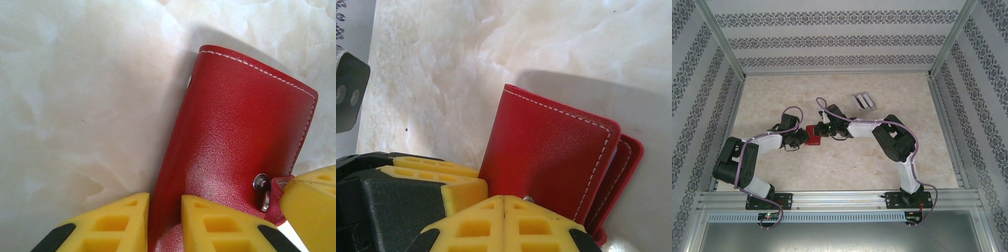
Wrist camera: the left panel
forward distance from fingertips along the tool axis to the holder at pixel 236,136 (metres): 0.011
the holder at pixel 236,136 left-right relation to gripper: right
